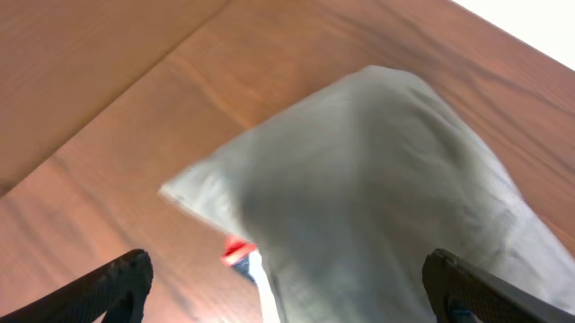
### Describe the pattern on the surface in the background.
It has a brown wood-grain look with darker streaks.

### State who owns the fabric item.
Can't tell from the photo.

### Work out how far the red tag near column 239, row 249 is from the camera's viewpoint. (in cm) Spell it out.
thirty-two centimetres

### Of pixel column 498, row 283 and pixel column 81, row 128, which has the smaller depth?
pixel column 498, row 283

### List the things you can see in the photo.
A grayish-green cloth, a small red, white and blue item beside it, a brown wood-look surface, and two dark gripper tips.

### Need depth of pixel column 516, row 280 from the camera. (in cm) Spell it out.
thirty-one centimetres

